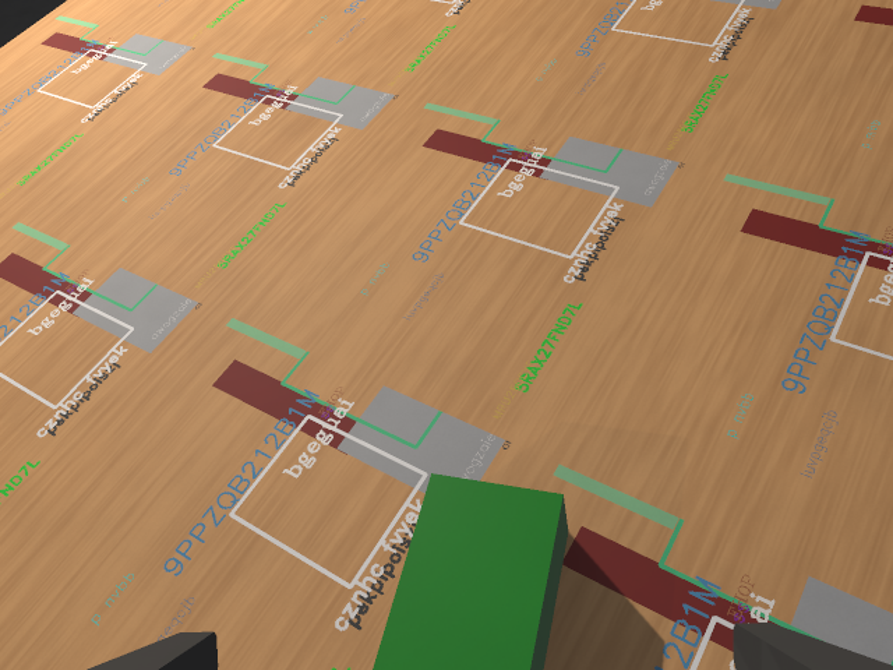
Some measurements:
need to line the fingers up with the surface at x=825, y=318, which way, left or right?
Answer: My answer: right.
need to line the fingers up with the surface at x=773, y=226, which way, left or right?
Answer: My answer: right.
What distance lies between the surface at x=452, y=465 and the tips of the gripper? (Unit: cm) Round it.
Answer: About 15 centimetres.
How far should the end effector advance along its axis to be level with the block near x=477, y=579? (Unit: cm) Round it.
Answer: Approx. 9 centimetres.
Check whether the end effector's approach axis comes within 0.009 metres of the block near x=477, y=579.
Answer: no
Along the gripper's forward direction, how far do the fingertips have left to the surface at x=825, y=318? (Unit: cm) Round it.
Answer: Still 17 centimetres.
